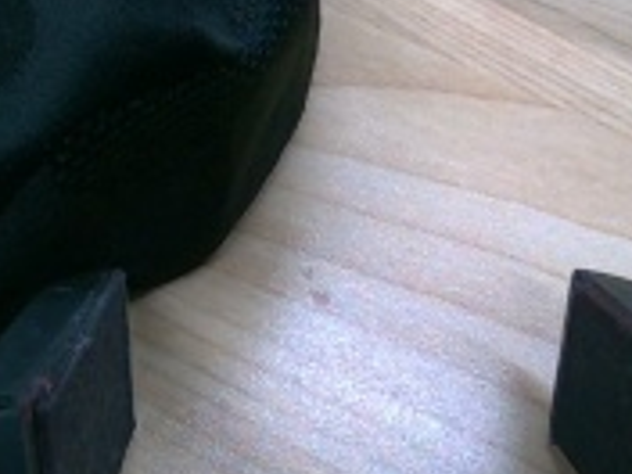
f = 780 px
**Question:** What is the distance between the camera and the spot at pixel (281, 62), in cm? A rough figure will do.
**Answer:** Close to 11 centimeters.

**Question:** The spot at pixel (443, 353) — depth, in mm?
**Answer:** 119 millimeters.

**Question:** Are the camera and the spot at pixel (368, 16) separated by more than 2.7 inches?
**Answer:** Yes

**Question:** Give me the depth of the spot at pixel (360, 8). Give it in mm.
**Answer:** Maybe 158 millimeters.

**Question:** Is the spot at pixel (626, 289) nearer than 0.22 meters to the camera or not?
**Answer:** Yes

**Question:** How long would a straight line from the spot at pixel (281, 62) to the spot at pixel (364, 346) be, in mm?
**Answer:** Roughly 43 millimeters.

